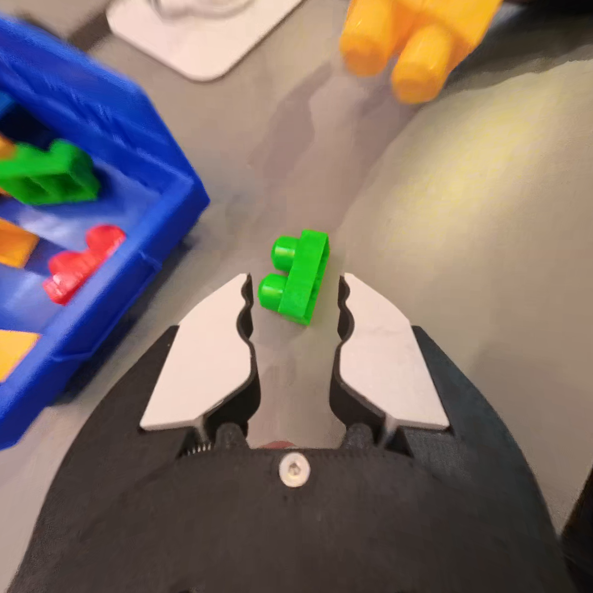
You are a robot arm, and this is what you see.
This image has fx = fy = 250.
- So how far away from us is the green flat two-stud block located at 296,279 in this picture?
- 16.9 centimetres.
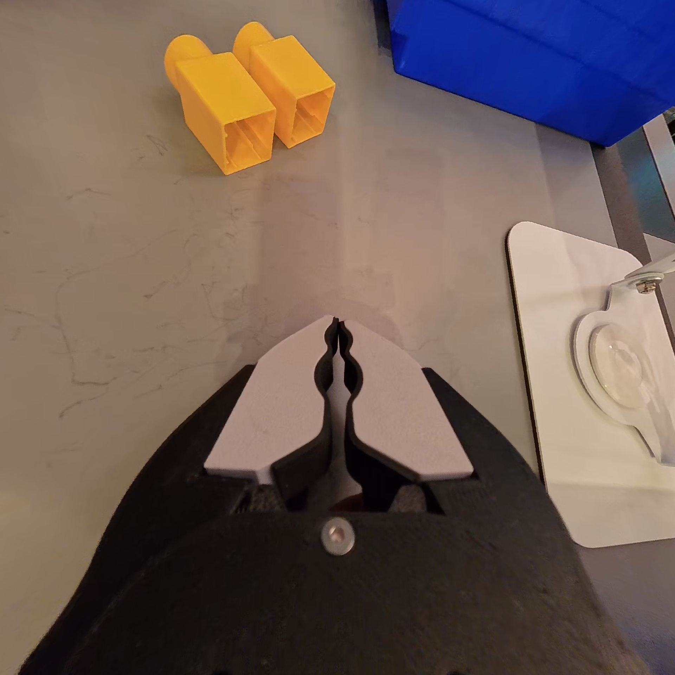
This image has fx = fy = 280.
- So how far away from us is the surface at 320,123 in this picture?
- 18.3 centimetres.
